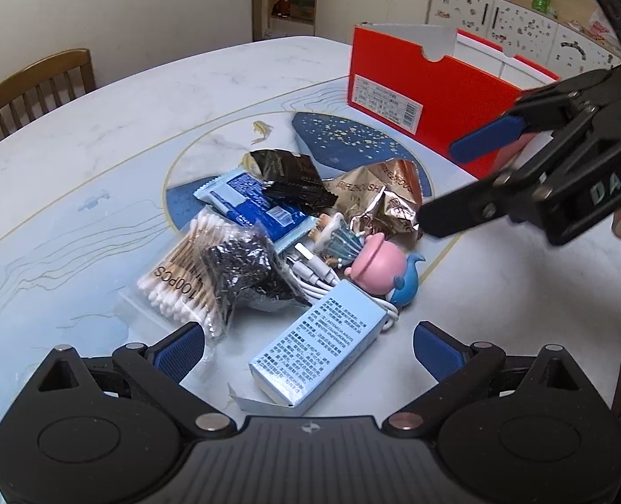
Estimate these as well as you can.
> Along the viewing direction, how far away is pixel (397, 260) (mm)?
189 mm
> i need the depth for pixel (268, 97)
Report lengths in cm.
38.8 cm
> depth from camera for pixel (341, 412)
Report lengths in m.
0.151 m
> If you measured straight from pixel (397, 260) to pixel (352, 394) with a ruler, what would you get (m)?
0.081 m
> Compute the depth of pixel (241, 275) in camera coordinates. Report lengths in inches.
6.7 in
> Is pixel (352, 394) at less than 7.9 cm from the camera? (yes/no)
no
